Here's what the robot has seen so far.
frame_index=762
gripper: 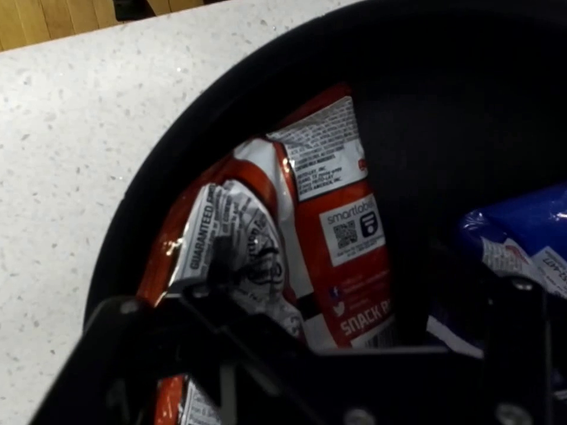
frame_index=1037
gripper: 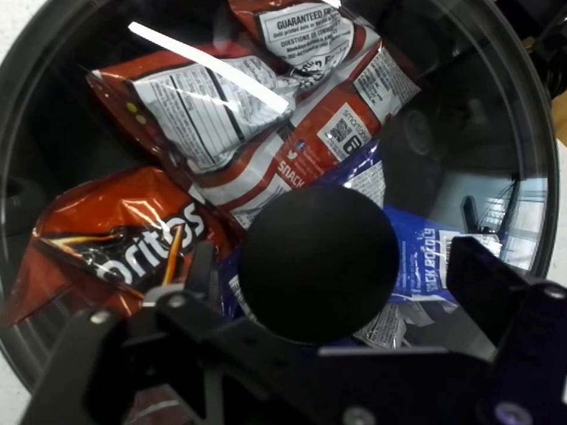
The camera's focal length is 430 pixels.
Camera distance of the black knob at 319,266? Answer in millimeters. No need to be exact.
148 mm
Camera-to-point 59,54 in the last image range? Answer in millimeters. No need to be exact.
183 mm
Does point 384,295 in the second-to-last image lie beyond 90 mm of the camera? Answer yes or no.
yes
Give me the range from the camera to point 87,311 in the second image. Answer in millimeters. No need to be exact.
103 mm
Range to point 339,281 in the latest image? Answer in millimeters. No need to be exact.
149 mm
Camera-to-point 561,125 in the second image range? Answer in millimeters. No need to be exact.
1293 mm
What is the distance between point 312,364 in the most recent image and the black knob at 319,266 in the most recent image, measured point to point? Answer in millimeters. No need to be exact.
65 mm
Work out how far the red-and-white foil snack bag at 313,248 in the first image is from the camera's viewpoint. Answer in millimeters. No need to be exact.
180 mm
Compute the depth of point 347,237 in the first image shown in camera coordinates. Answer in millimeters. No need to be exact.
186 mm
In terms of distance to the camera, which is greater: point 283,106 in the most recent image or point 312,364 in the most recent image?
point 283,106 in the most recent image
